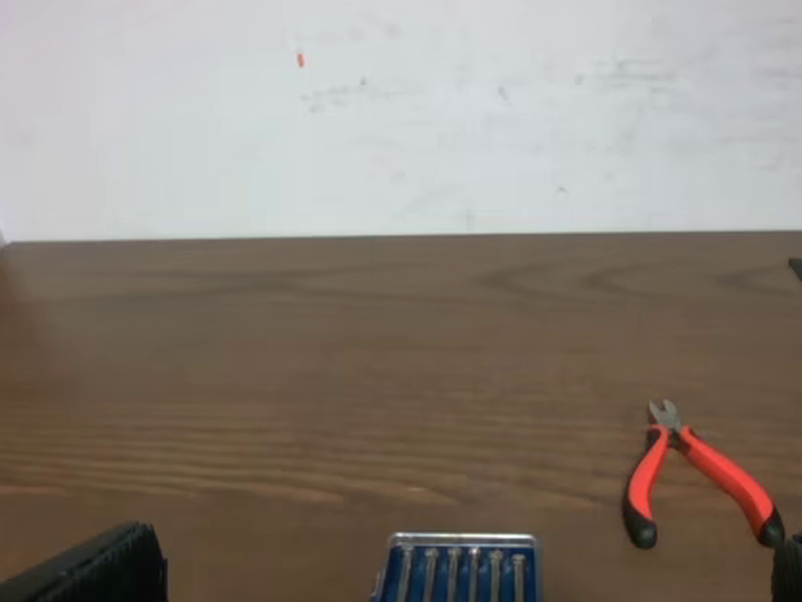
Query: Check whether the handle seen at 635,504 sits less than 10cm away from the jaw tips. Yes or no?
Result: no
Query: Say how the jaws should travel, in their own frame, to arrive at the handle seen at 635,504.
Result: right 7.9cm, then down 13.2cm, then forward 16.6cm
